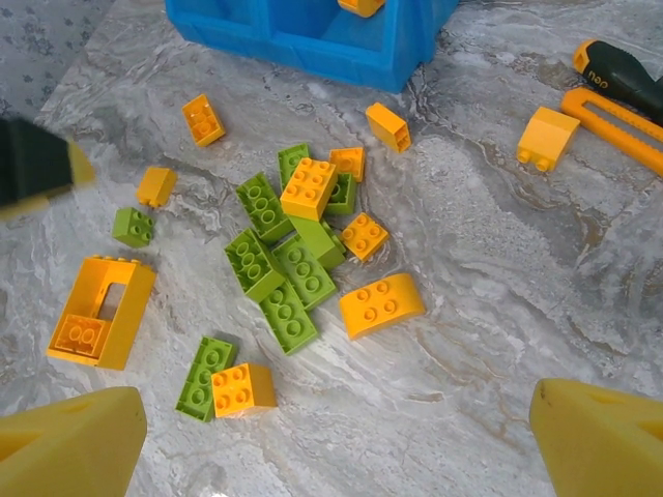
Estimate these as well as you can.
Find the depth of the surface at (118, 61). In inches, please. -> The depth is 22.6 in.
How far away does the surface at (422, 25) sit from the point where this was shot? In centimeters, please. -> Depth: 35.3 cm.
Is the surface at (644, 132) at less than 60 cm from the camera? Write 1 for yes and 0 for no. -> 1
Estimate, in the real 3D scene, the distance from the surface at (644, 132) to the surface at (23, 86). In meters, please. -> 0.791 m
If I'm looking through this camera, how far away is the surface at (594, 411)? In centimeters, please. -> Roughly 7.3 cm from the viewpoint.
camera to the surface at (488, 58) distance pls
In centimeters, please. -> Close to 38.0 cm.
